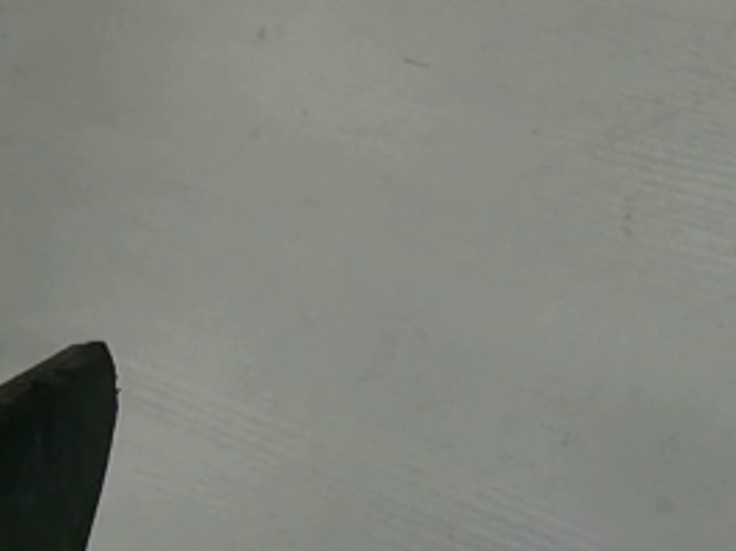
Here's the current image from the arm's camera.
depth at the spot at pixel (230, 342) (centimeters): 40.8
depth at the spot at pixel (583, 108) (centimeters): 37.3
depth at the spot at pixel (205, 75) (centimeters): 41.3
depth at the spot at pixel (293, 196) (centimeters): 40.2
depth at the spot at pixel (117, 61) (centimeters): 42.4
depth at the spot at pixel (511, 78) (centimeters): 38.0
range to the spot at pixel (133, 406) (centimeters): 41.8
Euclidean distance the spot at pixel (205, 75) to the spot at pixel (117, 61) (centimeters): 3.8
